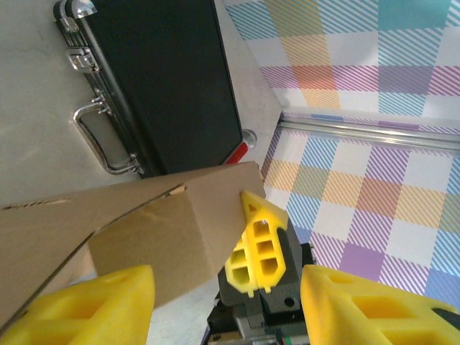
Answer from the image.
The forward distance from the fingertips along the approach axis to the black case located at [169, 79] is 304 millimeters.
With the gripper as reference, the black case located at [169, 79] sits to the left.
